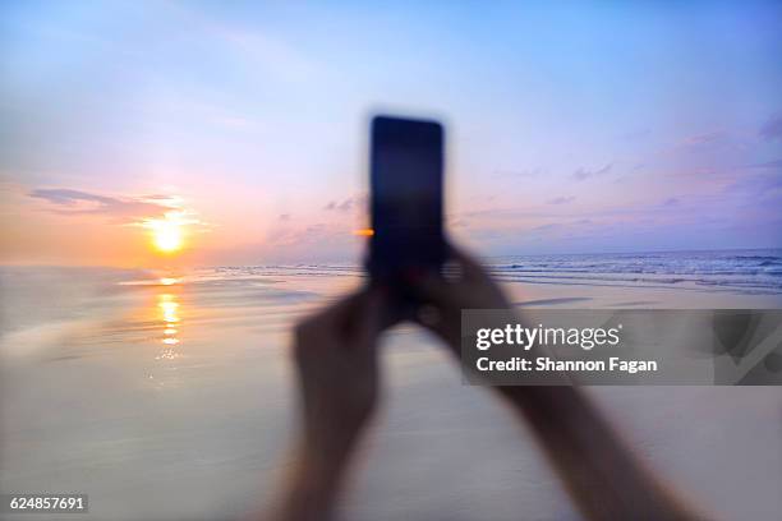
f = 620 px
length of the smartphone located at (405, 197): 6 inches.
